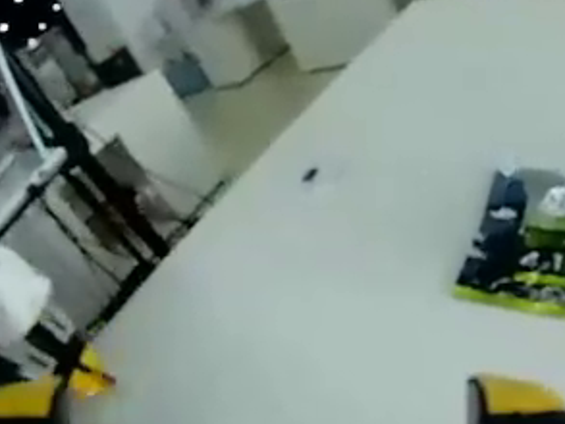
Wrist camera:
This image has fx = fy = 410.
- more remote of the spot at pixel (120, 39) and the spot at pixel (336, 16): spot at pixel (120, 39)
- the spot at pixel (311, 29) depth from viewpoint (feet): 8.7
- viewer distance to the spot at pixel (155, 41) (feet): 12.9
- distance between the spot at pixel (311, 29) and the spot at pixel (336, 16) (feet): 0.8
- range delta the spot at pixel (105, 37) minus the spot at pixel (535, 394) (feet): 12.6
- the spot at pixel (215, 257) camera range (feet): 1.5
